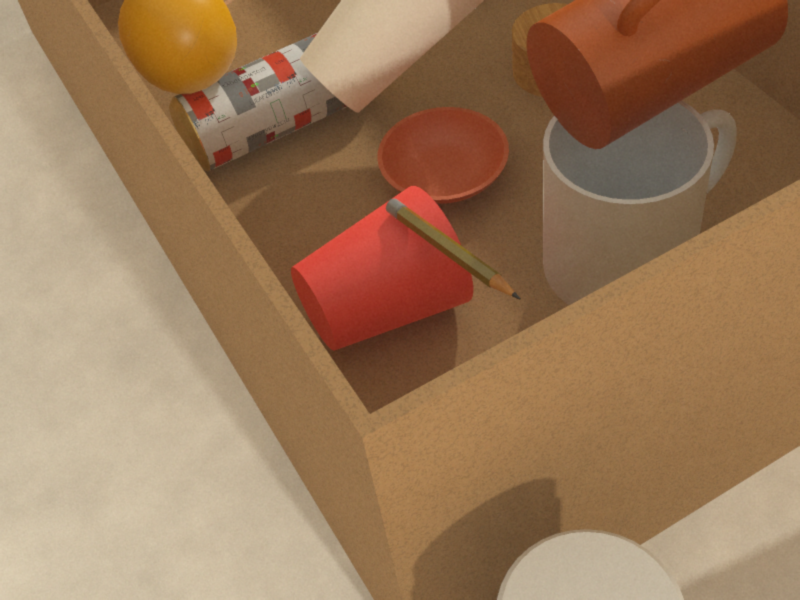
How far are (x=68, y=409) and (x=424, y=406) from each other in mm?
346

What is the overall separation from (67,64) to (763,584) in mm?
508

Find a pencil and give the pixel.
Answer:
(449,247)

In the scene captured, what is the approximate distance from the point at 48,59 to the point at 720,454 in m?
0.585

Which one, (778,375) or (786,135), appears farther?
(786,135)

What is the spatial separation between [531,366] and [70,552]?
12.56 inches

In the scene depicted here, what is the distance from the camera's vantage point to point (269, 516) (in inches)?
22.49

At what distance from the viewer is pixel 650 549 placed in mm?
539

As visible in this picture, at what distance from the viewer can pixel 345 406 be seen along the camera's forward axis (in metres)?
0.346

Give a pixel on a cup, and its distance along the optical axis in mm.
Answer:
[380, 275], 582 mm

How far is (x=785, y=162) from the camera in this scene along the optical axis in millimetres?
685

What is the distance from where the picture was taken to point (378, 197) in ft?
2.303

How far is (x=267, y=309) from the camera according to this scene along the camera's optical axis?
1.293ft

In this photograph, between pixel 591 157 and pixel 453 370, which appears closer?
pixel 453 370

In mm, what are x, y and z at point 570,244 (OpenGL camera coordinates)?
(93, 30, -591)

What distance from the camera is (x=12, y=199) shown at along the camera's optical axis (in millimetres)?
740

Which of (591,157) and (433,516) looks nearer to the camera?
(433,516)

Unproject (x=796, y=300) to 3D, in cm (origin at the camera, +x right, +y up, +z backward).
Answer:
(16.0, 0.0, -43.9)

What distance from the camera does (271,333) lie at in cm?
41.5
